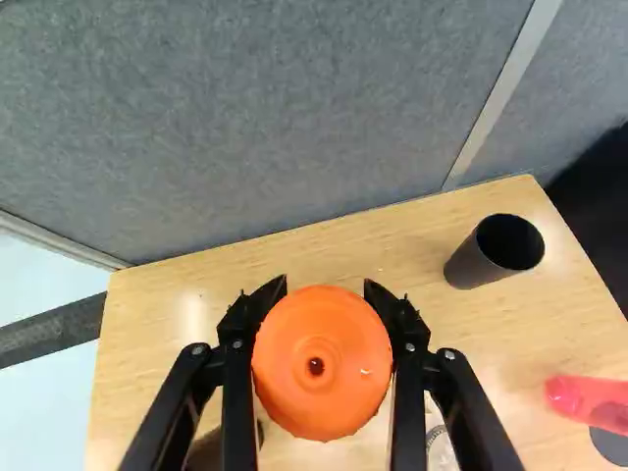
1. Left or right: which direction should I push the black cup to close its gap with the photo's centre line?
Left.
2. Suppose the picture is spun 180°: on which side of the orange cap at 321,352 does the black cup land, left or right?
Left.
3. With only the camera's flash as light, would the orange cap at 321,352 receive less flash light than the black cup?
No.
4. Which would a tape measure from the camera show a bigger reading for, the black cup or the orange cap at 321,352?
The black cup.
